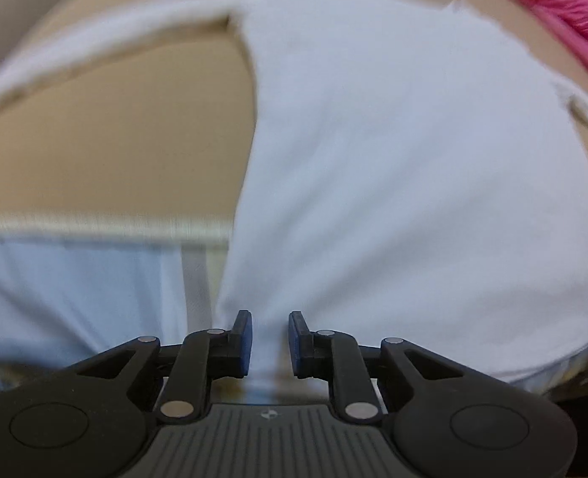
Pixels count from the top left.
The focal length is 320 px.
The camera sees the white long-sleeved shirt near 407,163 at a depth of 194 millimetres.
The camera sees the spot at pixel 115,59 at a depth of 217 millimetres.
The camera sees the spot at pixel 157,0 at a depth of 272 millimetres.
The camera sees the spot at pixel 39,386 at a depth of 51 millimetres.
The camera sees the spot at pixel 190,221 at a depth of 169 millimetres.
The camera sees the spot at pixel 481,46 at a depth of 302 millimetres.
